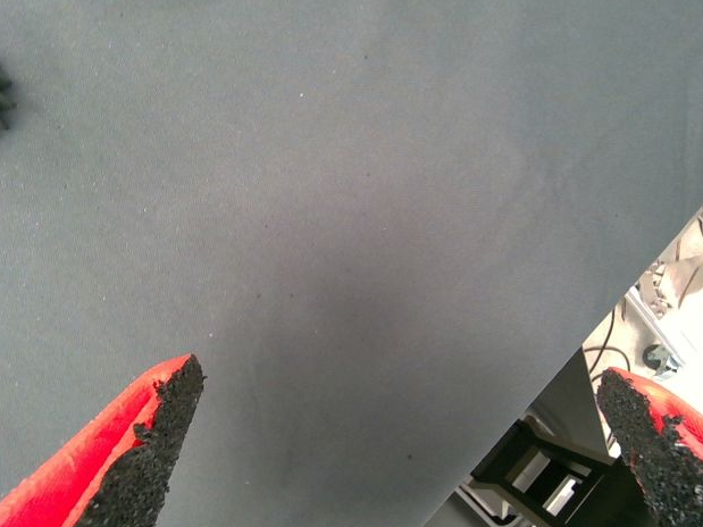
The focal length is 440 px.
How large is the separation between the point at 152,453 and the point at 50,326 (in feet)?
0.388

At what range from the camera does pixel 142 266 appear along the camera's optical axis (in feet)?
0.562

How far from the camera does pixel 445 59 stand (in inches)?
7.90

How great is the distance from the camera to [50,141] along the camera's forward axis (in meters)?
0.165

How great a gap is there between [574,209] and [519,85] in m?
0.066

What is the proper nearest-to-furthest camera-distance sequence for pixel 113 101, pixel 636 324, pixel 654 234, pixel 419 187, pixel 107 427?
1. pixel 107 427
2. pixel 113 101
3. pixel 419 187
4. pixel 654 234
5. pixel 636 324

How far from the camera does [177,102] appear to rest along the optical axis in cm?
17.5

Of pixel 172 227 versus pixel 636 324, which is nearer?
pixel 172 227

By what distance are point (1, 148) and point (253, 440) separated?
0.473 ft

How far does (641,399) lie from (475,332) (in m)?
0.120

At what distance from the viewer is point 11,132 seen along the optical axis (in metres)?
0.162

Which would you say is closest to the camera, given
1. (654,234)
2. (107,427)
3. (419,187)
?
(107,427)

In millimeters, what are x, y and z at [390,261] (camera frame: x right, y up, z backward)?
(17, 1, -193)

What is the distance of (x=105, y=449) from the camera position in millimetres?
69

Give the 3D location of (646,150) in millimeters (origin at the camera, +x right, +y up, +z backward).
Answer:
(153, 59, -225)

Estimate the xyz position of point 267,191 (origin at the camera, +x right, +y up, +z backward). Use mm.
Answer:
(-34, 30, -182)

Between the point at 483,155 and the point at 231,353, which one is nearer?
the point at 231,353

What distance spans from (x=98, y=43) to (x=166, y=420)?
15.5 centimetres

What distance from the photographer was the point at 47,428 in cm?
16.3

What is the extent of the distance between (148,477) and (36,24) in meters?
0.173

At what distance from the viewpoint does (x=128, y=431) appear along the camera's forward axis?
7.3 centimetres

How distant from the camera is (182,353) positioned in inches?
6.84

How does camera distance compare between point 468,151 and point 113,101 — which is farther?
point 468,151
